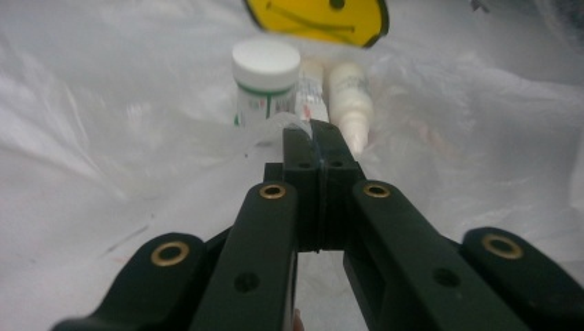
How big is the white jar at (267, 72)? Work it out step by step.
Physical span ≈ 4.9 cm
Endpoints: (263, 39), (272, 114)
Span in the image = √((272 − 263)² + (114 − 39)²) = 76 px
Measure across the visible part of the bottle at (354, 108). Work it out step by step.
Physical span ≈ 3.2 cm
Endpoints: (329, 109), (372, 108)
Span in the image = √((372 − 329)² + (109 − 108)²) = 43 px
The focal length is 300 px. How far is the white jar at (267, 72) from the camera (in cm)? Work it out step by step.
Depth = focal length × physical span / span in the image = 300 × 4.9 / 76 = 19.3 cm
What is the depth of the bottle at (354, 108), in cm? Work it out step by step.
Depth = focal length × physical span / span in the image = 300 × 3.2 / 43 = 22.3 cm
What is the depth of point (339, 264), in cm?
15.4
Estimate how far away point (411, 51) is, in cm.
31.6
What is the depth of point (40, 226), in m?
0.148
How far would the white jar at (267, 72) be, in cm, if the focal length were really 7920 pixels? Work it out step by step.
Depth = focal length × physical span / span in the image = 7920 × 4.9 / 76 = 510.6 cm
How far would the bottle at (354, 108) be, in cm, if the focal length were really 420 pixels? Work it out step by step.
Depth = focal length × physical span / span in the image = 420 × 3.2 / 43 = 31.3 cm
